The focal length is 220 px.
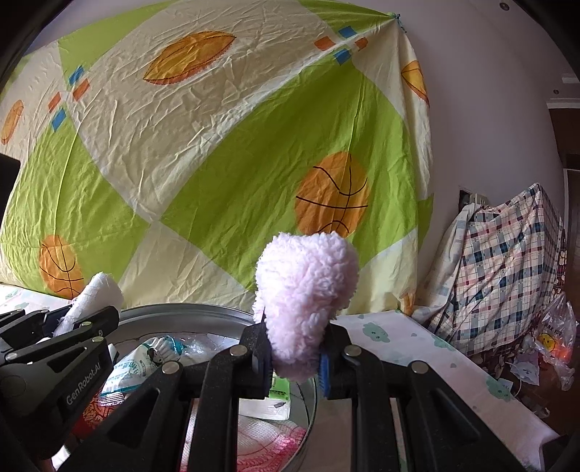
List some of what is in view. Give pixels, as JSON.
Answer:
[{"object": "gauze roll", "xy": [97, 293]}]

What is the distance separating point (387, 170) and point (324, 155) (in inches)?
4.93

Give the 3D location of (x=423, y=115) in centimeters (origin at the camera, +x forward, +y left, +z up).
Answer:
(34.4, -27.3, 28.1)

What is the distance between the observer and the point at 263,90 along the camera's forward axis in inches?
11.30

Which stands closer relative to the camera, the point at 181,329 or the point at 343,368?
the point at 343,368

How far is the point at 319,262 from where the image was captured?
92mm

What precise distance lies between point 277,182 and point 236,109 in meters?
0.14

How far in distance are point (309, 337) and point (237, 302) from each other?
31.5 centimetres

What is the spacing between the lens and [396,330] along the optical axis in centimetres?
36.4

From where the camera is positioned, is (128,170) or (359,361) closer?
(359,361)

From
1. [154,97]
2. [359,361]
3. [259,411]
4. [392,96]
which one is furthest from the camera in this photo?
[392,96]

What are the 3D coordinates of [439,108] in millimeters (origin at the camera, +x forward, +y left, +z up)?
(389, -375, 360)

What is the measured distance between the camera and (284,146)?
33.7 centimetres

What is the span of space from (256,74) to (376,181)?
28.3 centimetres

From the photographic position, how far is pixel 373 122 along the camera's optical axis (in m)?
0.35

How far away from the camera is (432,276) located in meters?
0.45

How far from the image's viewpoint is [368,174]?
0.37 metres

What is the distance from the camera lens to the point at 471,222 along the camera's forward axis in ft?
1.35
